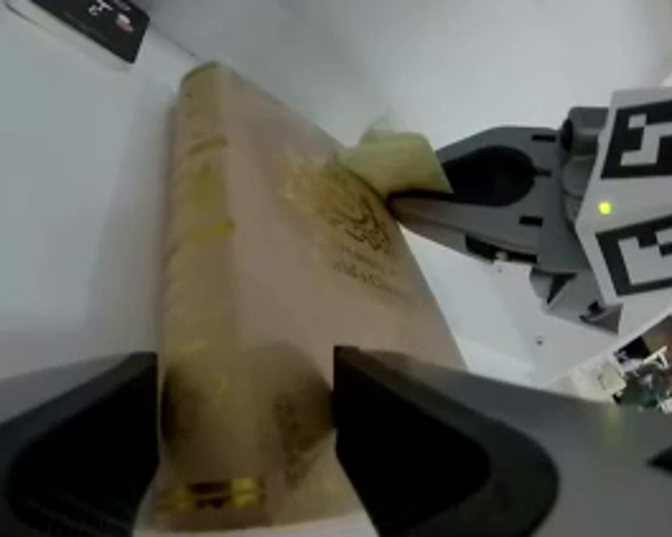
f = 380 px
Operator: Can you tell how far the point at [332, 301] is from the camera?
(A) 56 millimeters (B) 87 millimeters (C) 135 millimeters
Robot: (C)
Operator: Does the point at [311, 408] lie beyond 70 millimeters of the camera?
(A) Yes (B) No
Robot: (A)
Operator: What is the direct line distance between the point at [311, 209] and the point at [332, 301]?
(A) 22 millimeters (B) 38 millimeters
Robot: (B)
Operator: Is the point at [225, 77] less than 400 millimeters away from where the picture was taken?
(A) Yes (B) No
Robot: (A)
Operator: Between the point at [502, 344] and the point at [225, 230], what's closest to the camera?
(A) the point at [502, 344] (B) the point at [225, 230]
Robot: (B)
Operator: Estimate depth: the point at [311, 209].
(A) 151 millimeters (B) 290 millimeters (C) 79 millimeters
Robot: (A)
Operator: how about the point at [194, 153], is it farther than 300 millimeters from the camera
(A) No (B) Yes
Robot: (A)
